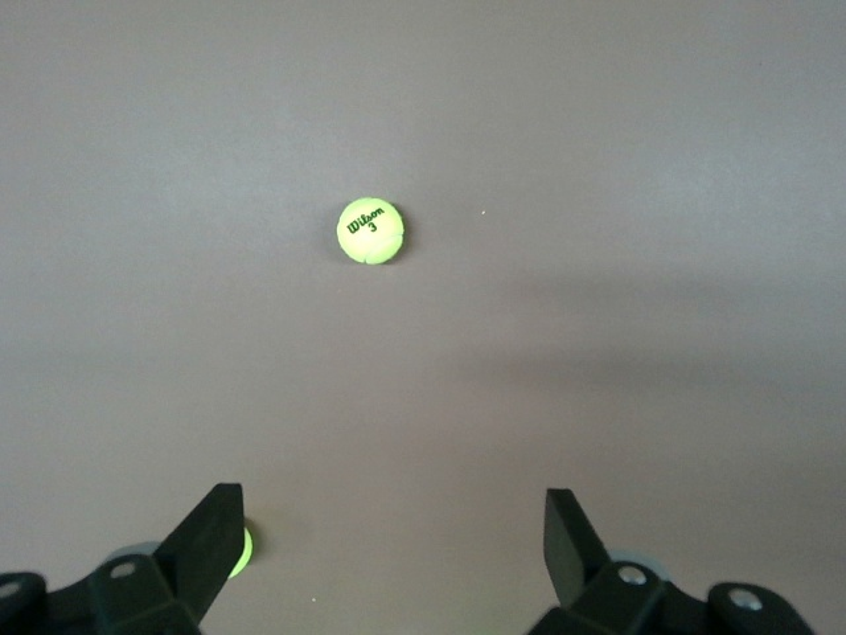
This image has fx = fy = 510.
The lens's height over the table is 57.7 cm.
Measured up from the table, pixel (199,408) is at 0.0 cm.
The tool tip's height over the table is 42.7 cm.
